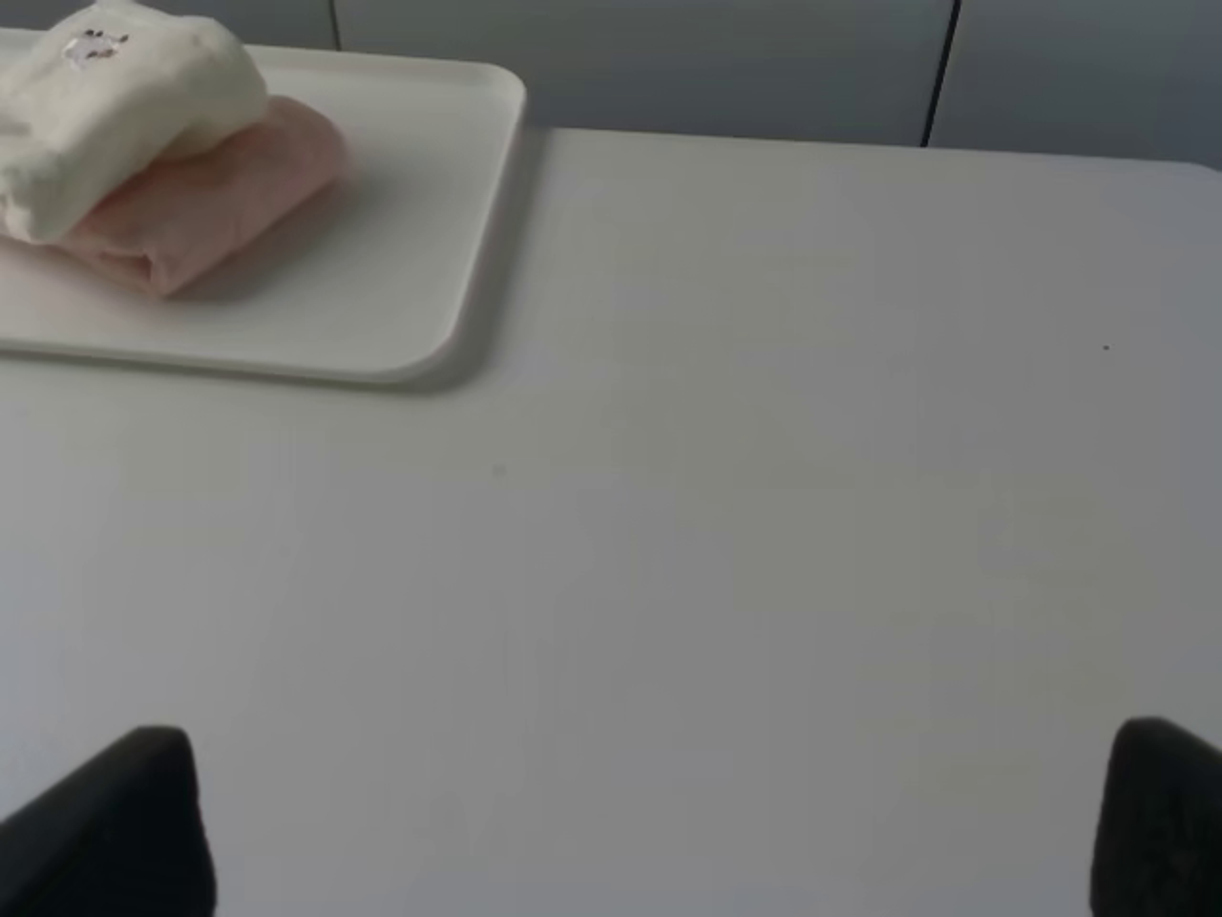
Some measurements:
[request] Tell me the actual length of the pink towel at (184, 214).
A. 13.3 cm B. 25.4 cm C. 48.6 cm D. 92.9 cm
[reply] A. 13.3 cm
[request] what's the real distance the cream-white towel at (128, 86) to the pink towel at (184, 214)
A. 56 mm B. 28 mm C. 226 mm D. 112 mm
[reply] A. 56 mm
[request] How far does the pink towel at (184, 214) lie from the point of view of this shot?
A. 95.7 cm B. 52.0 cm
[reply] B. 52.0 cm
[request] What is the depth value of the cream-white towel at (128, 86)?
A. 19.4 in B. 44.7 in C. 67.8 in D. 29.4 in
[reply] A. 19.4 in
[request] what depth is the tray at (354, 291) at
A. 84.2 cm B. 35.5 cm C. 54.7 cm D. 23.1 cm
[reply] C. 54.7 cm
